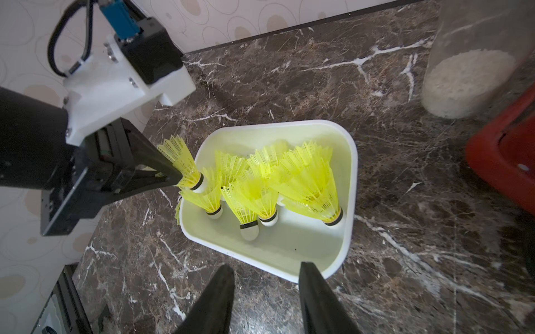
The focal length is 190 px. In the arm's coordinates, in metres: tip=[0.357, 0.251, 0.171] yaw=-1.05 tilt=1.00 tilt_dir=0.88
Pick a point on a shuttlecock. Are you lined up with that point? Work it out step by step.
Shuttlecock: at (249, 230)
Where the gripper would land if lowered straight down: (332, 267)
Offset right in the picture ≈ -0.103 m
Offset up in the picture ≈ 0.042 m
Picture right, in the arm's axes = (cos(yaw), sin(yaw)) = (cos(-1.05), sin(-1.05)) = (0.498, -0.867)
Picture up, in the arm's axes = (-sin(yaw), cos(yaw)) = (0.867, 0.498)
Move = offset right × picture right + offset up × picture up = -0.103 × (0.498, -0.867) + 0.042 × (0.867, 0.498) = (-0.015, 0.110) m
New position = tip + move = (0.357, 0.251) + (-0.015, 0.110) = (0.342, 0.361) m
Length of the move = √((-0.015)² + 0.110²) = 0.111 m
Lined up (within 0.02 m)? 0.111 ≥ 0.02, so no
